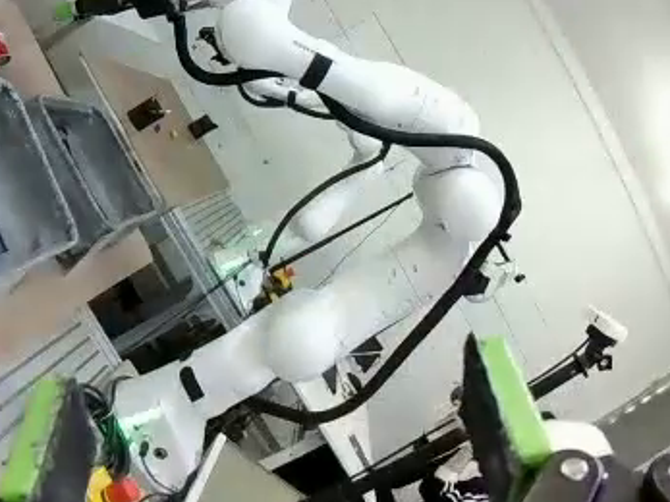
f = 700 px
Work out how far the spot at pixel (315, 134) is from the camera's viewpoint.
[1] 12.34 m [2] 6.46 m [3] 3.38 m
3
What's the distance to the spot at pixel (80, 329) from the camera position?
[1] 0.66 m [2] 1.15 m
2
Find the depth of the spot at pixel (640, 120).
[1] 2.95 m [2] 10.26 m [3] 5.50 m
1
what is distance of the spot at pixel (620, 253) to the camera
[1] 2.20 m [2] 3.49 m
2
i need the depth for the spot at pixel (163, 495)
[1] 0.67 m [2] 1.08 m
2
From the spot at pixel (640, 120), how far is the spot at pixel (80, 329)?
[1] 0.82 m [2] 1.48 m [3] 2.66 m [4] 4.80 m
3
